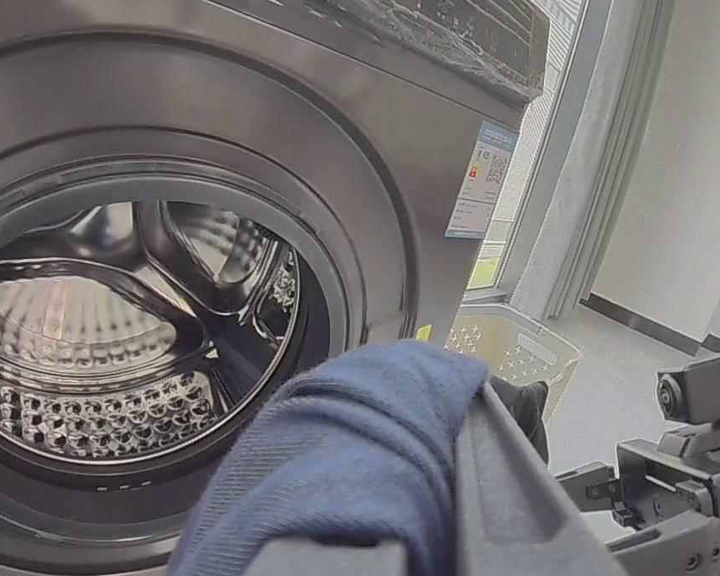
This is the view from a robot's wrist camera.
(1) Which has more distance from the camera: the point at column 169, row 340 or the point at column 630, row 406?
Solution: The point at column 630, row 406
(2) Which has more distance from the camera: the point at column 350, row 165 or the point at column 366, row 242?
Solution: The point at column 366, row 242
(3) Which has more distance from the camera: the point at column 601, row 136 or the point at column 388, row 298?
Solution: The point at column 601, row 136
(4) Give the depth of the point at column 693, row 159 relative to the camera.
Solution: 177.9 centimetres
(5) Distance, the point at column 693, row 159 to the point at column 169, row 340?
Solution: 236.7 centimetres
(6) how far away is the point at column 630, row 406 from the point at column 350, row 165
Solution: 156.2 centimetres
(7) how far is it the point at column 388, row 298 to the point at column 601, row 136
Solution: 166.7 centimetres
